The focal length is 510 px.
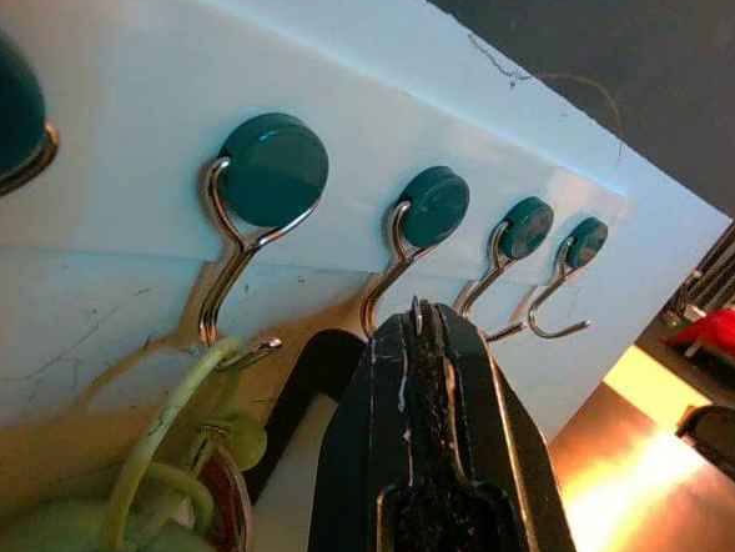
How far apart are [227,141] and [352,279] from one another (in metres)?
0.041

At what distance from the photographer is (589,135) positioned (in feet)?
0.493

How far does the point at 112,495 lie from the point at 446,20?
0.323 feet

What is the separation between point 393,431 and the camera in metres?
0.070

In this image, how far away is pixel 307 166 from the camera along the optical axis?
7.8 centimetres

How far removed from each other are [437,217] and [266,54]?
0.178 feet

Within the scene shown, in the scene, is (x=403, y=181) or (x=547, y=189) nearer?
(x=403, y=181)

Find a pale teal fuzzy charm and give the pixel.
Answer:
(34, 547)

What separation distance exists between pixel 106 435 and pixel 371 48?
8.4 cm

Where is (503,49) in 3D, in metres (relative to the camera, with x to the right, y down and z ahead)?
(0.030, -0.050, 0.110)

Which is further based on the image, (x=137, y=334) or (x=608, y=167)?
(x=608, y=167)

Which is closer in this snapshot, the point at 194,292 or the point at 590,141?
the point at 194,292

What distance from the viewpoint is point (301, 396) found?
0.117 meters

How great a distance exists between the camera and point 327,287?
0.348ft

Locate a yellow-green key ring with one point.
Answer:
[165, 446]

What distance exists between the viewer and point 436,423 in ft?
0.236

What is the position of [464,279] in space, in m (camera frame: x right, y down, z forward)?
(0.024, 0.001, 0.124)

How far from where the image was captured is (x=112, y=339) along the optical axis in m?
0.091

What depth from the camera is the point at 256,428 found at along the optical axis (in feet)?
0.374
